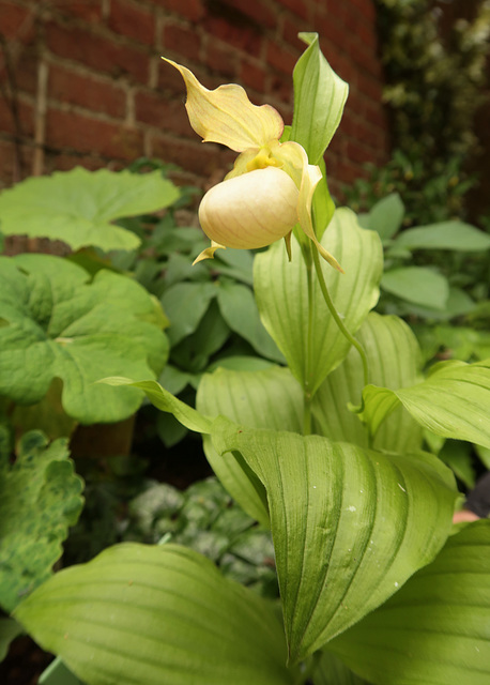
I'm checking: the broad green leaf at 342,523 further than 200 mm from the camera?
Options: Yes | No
Yes
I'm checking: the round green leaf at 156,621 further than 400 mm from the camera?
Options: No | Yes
No
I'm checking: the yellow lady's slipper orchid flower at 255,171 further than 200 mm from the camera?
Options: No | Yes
Yes
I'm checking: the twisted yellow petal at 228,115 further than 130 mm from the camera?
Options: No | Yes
Yes
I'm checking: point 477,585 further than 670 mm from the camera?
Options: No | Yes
No
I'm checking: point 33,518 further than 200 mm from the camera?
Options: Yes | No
Yes
